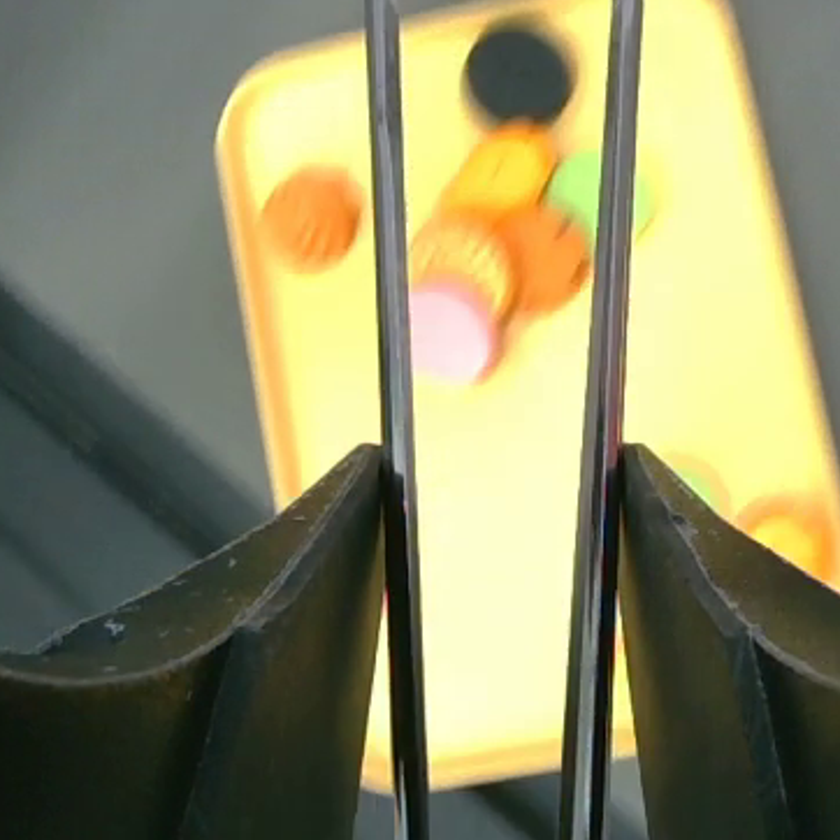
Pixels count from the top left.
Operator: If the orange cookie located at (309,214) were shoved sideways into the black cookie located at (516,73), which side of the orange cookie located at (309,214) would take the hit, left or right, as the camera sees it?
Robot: right
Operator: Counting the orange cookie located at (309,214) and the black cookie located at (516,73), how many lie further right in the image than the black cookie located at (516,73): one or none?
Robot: none
